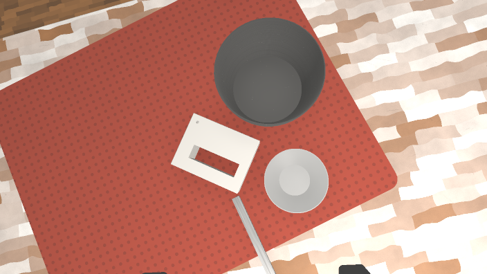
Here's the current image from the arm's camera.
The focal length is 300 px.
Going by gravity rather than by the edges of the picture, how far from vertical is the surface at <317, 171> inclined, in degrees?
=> 49
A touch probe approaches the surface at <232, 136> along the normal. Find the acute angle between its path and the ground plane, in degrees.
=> 90
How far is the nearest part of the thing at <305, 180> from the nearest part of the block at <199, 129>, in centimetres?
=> 2
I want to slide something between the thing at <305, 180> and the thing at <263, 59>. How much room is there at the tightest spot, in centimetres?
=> 4
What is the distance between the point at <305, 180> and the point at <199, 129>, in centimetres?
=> 17
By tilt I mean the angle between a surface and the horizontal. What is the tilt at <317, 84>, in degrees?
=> 82
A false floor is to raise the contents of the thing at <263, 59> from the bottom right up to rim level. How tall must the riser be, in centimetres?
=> 9
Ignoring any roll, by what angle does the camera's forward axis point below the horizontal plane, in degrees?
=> 83
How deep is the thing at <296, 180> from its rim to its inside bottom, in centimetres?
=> 2
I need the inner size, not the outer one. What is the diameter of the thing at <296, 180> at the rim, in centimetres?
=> 9
